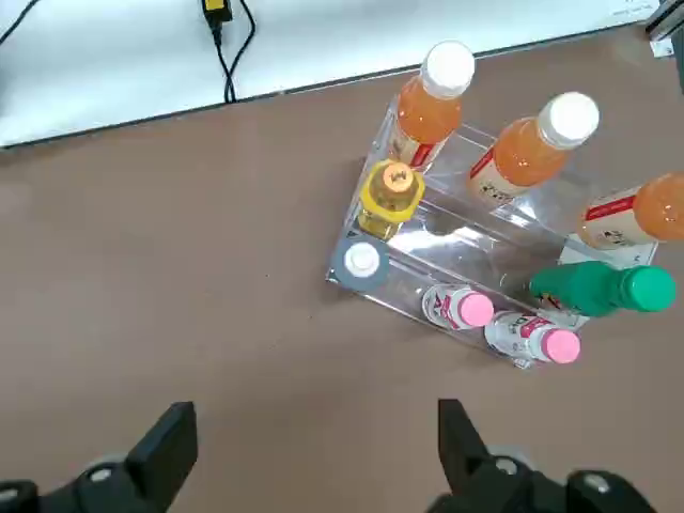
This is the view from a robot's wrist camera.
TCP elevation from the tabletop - 528 mm.
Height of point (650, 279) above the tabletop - 298 mm.
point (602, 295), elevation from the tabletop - 239 mm.
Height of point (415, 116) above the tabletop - 320 mm.
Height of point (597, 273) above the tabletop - 230 mm.
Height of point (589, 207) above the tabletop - 209 mm.
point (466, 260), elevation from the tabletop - 25 mm.
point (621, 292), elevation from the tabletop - 279 mm.
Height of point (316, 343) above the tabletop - 0 mm.
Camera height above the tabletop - 688 mm.
